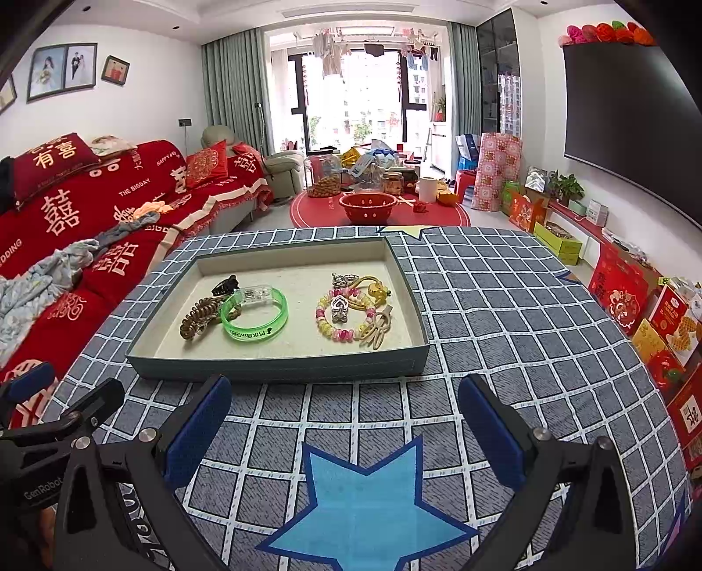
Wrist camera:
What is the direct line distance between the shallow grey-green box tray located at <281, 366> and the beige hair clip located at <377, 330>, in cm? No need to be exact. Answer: 10 cm
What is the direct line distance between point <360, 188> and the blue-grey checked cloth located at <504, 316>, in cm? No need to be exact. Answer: 102 cm
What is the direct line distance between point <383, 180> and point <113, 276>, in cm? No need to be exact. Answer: 114 cm
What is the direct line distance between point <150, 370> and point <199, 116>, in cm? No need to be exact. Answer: 348 cm
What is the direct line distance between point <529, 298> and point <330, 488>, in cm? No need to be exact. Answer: 32 cm
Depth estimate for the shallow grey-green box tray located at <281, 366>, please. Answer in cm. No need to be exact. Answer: 20 cm
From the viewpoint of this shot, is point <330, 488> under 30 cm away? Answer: yes
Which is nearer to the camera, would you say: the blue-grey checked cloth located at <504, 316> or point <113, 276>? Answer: the blue-grey checked cloth located at <504, 316>
